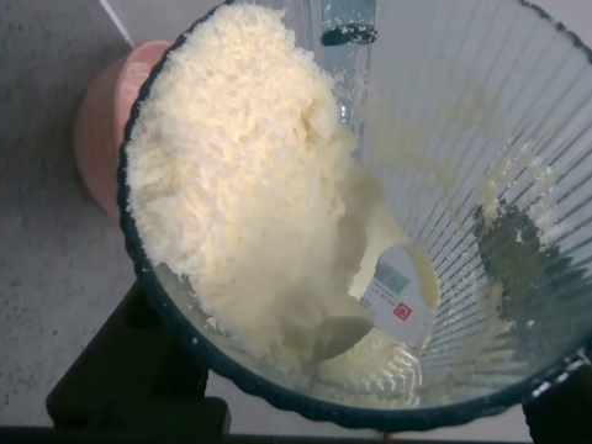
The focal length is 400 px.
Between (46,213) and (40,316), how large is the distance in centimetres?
6.6

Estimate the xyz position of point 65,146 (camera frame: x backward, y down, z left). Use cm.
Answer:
(-29.1, -5.3, 16.1)

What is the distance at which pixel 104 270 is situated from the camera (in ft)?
1.017

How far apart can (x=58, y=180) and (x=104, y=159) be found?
0.191ft

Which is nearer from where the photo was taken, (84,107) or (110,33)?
(84,107)

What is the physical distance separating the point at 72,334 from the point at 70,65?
19.1 centimetres

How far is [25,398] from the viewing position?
0.247m

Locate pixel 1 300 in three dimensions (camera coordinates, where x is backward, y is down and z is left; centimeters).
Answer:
(-24.1, 4.6, 17.1)

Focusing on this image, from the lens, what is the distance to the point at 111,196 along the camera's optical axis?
268 millimetres

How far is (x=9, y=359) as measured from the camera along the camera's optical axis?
241mm

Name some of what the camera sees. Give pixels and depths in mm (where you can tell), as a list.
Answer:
- small pink bowl (102, 123): 246 mm
- cup (521, 185)

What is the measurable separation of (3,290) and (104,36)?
208mm

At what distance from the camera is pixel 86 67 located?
31.2 cm

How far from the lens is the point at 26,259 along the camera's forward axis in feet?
0.844

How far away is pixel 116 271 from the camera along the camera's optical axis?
0.321 m

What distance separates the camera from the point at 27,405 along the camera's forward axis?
0.248 metres
